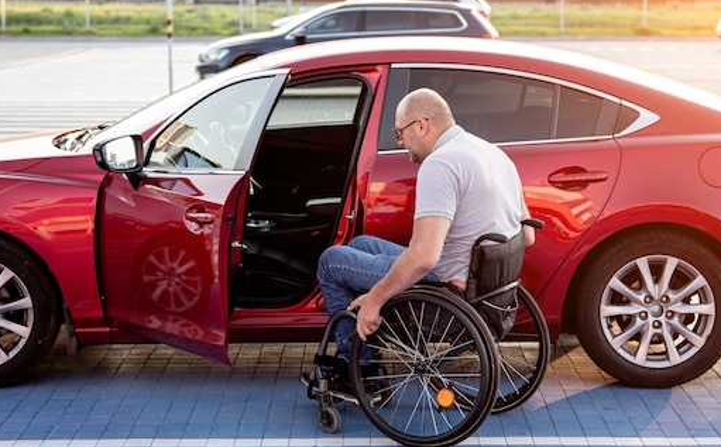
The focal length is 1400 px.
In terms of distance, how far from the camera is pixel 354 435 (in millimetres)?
5776

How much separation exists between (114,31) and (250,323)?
1512 inches

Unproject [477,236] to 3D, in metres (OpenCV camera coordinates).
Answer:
(0.47, 0.05, 5.60)

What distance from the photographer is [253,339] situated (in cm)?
636

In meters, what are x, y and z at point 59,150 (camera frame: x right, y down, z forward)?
(-1.43, -0.35, 6.70)

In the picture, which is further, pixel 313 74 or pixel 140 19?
pixel 140 19

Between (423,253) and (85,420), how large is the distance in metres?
1.70

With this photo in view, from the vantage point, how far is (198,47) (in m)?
36.7

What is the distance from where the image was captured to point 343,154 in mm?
7812

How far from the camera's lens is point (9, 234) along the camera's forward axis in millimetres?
6313

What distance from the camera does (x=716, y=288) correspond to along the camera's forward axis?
6.26 m

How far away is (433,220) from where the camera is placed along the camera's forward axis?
17.7 feet

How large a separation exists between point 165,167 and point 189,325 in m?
0.77

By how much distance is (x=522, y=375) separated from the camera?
6.31 meters

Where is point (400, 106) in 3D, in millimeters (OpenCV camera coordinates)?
(159, -470, 5619)

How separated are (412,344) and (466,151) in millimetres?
816

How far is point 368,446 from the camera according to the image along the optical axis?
5622 millimetres

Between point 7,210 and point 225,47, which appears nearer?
point 7,210

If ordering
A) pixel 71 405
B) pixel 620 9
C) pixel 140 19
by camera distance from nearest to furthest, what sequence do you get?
pixel 71 405 → pixel 140 19 → pixel 620 9

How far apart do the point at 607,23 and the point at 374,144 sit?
43882mm

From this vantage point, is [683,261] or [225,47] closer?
[683,261]

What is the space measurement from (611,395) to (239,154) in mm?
2009

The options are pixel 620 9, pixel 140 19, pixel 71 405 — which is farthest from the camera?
pixel 620 9
